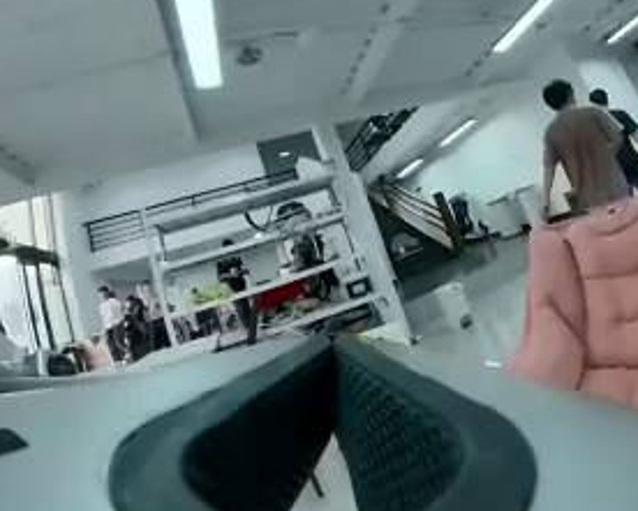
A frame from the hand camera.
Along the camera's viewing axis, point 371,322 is 3.81m out.
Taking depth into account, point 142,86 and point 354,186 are 2.31m apart.
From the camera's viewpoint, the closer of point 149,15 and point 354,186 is point 149,15.
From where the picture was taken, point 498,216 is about 4.45m away.
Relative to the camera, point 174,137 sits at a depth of 3.42m.
